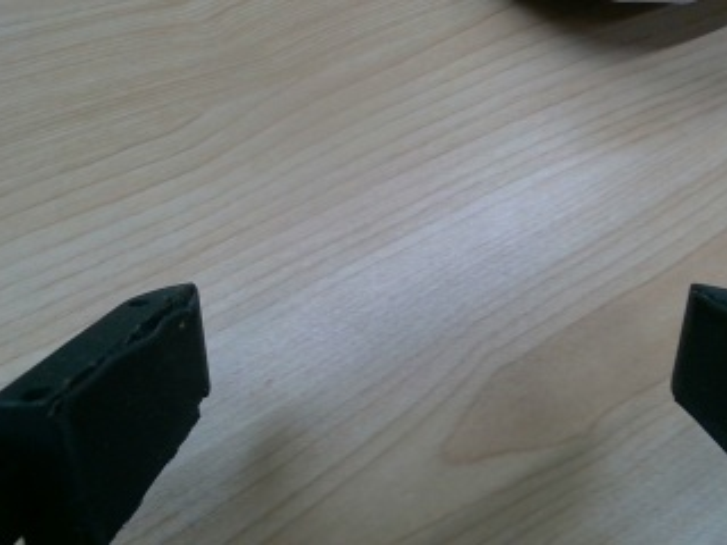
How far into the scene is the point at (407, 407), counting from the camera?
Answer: 11.7 cm
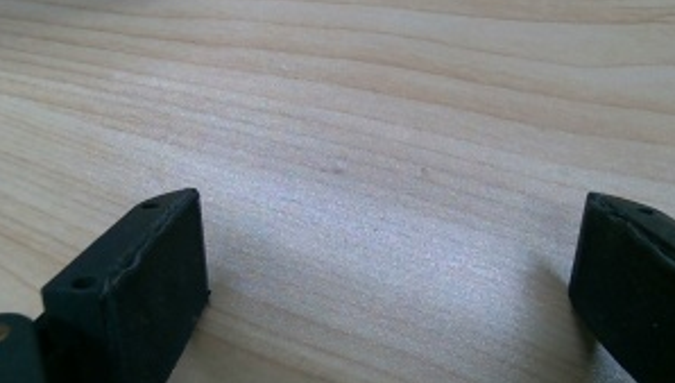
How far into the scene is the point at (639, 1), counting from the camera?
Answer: 14.3 cm
